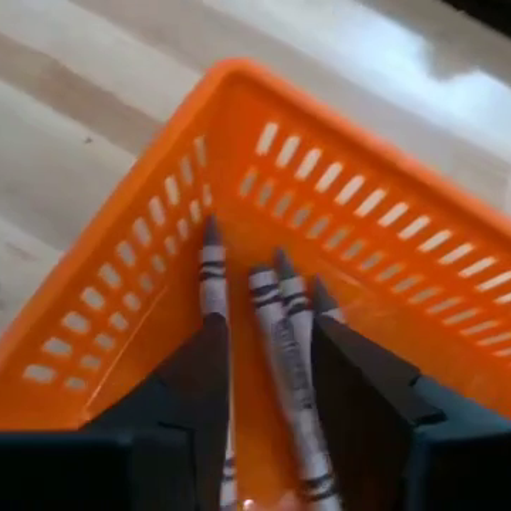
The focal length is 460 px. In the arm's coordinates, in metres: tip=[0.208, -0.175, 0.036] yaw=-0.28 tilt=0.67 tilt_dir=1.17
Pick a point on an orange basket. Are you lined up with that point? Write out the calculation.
Orange basket: pixel (439, 256)
Spot straight below the gripper: (253, 351)
Error right in the picture: about 0.051 m
Error up in the picture: about 0.026 m
Picture right, in the arm's axes = (cos(yaw), sin(yaw)) = (cos(-0.28), sin(-0.28)) = (0.961, -0.276)
Picture up, in the arm's axes = (-sin(yaw), cos(yaw)) = (0.276, 0.961)
Move = error right * picture right + error up * picture up = 0.051 * (0.961, -0.276) + 0.026 * (0.276, 0.961) = (0.056, 0.011) m
Target = tip + move = (0.208, -0.175) + (0.056, 0.011) = (0.264, -0.164) m
Distance to move = sqrt(0.056^2 + 0.011^2) = 0.057 m
Lined up (within 0.02 m)? 0.057 >= 0.02, so no
